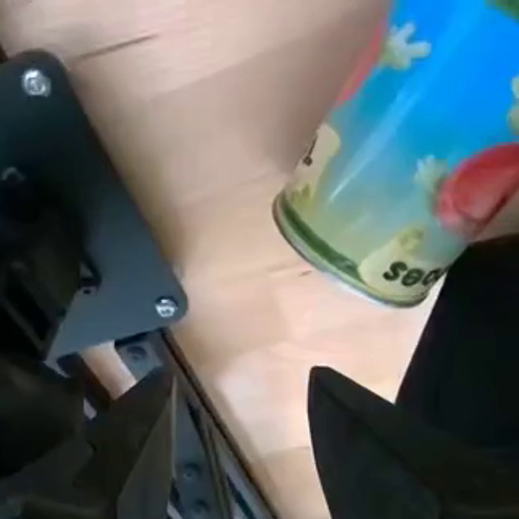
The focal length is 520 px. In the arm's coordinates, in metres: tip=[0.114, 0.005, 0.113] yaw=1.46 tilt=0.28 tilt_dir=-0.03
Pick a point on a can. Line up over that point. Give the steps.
Can: at (482, 73)
Where the gripper would land: (210, 158)
Offset right in the picture ≈ 0.074 m
Offset up in the picture ≈ 0.044 m
Picture right, in the arm's axes = (cos(yaw), sin(yaw)) = (cos(1.46), sin(1.46)) = (0.111, 0.994)
Picture up, in the arm's axes = (-sin(yaw), cos(yaw)) = (-0.994, 0.111)
Move = offset right * picture right + offset up * picture up = 0.074 * (0.111, 0.994) + 0.044 * (-0.994, 0.111) = (-0.036, 0.078) m
Target = tip + move = (0.114, 0.005) + (-0.036, 0.078) = (0.078, 0.083) m
Length of the move = sqrt((-0.036)^2 + 0.078^2) = 0.086 m
Lined up before the move (within 0.02 m)? 0.086 >= 0.02, so no
